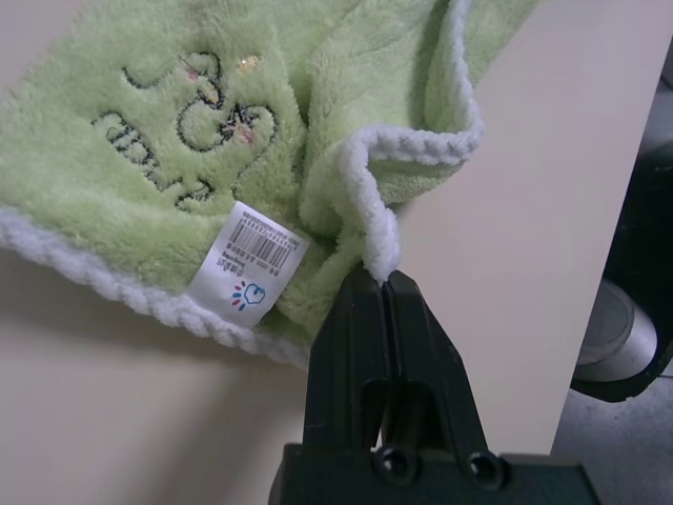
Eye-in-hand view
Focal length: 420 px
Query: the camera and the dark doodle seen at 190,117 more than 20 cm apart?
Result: no
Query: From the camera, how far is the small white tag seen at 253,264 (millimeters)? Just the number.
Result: 126
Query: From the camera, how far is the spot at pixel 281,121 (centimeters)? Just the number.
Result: 14.3
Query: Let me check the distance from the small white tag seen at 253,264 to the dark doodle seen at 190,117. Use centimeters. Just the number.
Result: 5.6
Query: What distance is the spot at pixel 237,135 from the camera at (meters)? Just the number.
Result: 0.141
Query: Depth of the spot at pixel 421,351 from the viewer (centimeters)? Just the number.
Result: 8.5
